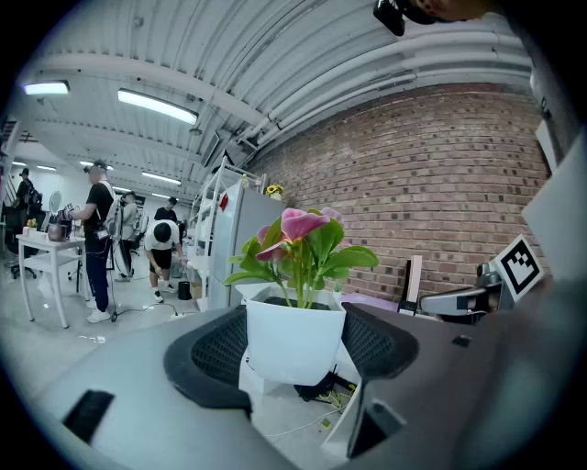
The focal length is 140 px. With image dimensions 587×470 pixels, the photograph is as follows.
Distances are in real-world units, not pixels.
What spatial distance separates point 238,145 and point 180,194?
11.592 ft

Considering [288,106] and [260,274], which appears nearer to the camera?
[260,274]

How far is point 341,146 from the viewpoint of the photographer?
3.741ft

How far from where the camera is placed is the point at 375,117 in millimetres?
906

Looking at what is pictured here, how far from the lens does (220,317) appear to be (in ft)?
0.236

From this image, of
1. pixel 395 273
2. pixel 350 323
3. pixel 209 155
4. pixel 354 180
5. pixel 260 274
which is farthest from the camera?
pixel 209 155

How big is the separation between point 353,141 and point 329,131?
1.228 ft

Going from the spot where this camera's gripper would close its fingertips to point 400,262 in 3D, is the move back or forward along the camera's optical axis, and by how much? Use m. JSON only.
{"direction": "forward", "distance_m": 0.621}

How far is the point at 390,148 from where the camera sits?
82.5cm

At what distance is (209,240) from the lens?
4.653 feet

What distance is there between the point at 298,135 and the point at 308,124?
0.656 ft

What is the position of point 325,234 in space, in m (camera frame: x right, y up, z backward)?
(0.024, 0.001, -0.098)

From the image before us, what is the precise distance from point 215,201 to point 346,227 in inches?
54.61

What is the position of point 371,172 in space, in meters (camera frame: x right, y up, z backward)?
(0.606, 0.488, -0.930)

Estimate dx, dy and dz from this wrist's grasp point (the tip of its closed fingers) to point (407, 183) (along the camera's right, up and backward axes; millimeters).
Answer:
(765, 404, -628)

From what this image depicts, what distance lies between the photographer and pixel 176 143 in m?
2.337

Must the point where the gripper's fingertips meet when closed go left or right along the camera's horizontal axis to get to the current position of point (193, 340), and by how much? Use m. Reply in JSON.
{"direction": "left", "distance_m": 0.051}

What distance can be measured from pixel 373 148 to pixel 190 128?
10.488 feet

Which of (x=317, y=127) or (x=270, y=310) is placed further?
(x=317, y=127)

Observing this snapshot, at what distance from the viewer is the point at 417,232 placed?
677 millimetres

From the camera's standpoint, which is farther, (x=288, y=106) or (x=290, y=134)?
(x=290, y=134)

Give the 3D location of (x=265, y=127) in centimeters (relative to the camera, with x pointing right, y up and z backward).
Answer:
(-37.8, 152.0, -163.2)

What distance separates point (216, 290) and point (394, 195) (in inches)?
65.15

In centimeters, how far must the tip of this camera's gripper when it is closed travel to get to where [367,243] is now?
94.5

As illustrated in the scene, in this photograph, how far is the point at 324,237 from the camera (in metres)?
0.098

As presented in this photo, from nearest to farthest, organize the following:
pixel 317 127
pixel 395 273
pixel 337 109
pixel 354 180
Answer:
1. pixel 395 273
2. pixel 354 180
3. pixel 337 109
4. pixel 317 127

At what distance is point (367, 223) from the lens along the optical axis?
91.8 centimetres
